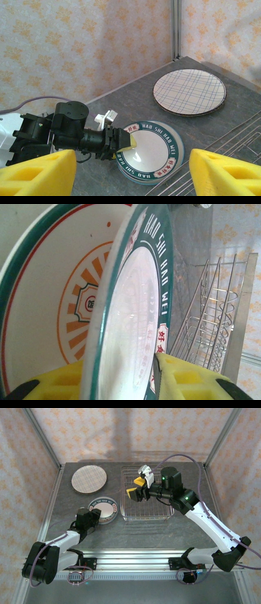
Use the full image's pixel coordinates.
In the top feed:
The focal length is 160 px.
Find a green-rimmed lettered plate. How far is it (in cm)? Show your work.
Pixel: (157, 149)
Edges: (141, 183), (160, 122)
Size in pixels = sqrt((160 - 141)^2 + (183 - 122)^2) = 64 px
Real size ≈ 19.3 cm
Distance from the camera = focal length * real size / size in pixels = 160 * 19.3 / 64 = 48.2 cm
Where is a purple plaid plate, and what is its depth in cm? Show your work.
Pixel: (189, 91)
Edges: (153, 92), (226, 92)
Size in pixels = 226 - 153 = 73 px
Real size ≈ 26.0 cm
Distance from the camera = focal length * real size / size in pixels = 160 * 26.0 / 73 = 57.0 cm
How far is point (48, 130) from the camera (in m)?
0.346
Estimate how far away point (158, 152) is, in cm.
45.5
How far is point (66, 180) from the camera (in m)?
0.081
